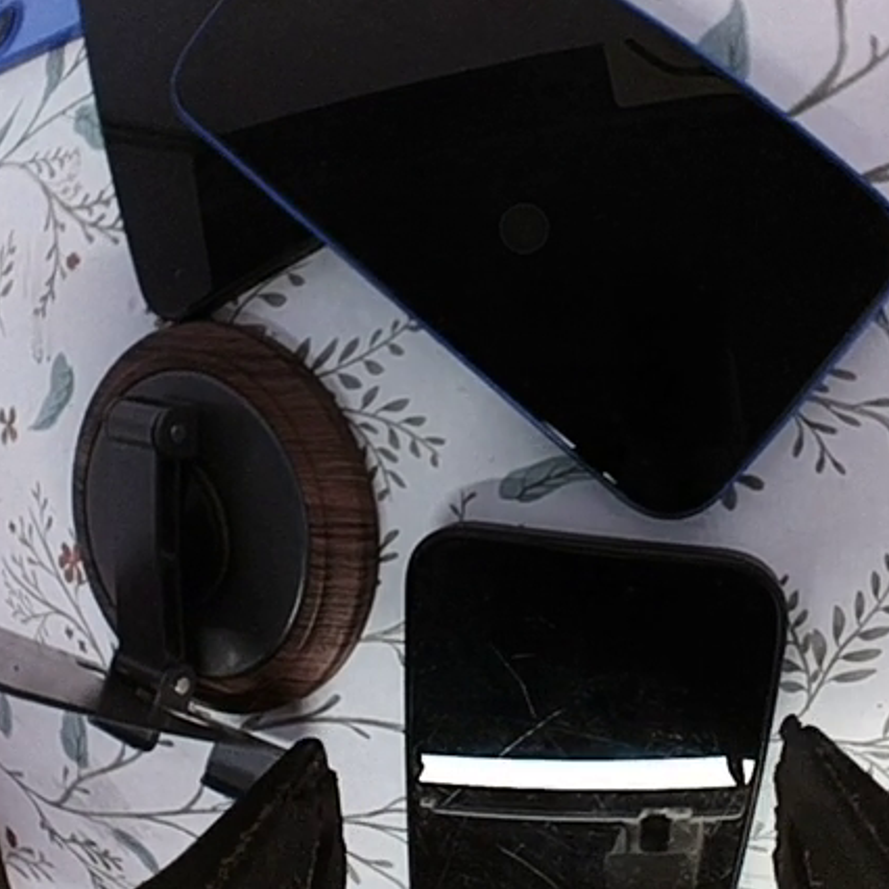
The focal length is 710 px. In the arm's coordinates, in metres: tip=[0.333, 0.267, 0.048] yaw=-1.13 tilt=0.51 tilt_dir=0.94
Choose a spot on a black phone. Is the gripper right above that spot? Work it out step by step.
Black phone: at (593, 675)
Spot straight below the gripper: (603, 685)
Error right in the picture ≈ -0.002 m
Error up in the picture ≈ 0.002 m
Picture right, in the arm's axes = (cos(yaw), sin(yaw)) = (cos(-1.13), sin(-1.13)) = (0.427, -0.904)
Picture up, in the arm's axes = (-sin(yaw), cos(yaw)) = (0.904, 0.427)
Move = error right · picture right + error up · picture up = -0.002 · (0.427, -0.904) + 0.002 · (0.904, 0.427) = (0.001, 0.003) m
Goal = tip + move = (0.333, 0.267) + (0.001, 0.003) = (0.334, 0.270) m
Distance to move = √(0.001² + 0.003²) = 0.003 m
Lined up (within 0.02 m)? 0.003 < 0.02, so yes
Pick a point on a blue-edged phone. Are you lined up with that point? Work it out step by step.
Blue-edged phone: at (28, 15)
Spot straight below the gripper: (603, 685)
Error right in the picture ≈ -0.185 m
Error up in the picture ≈ 0.188 m
Picture right, in the arm's axes = (cos(yaw), sin(yaw)) = (cos(-1.13), sin(-1.13)) = (0.427, -0.904)
Picture up, in the arm's axes = (-sin(yaw), cos(yaw)) = (0.904, 0.427)
Move = error right · picture right + error up · picture up = -0.185 · (0.427, -0.904) + 0.188 · (0.904, 0.427) = (0.091, 0.248) m
Goal = tip + move = (0.333, 0.267) + (0.091, 0.248) = (0.424, 0.515) m
Distance to move = √(0.091² + 0.248²) = 0.264 m
Lined up (within 0.02 m)? 0.264 ≥ 0.02, so no
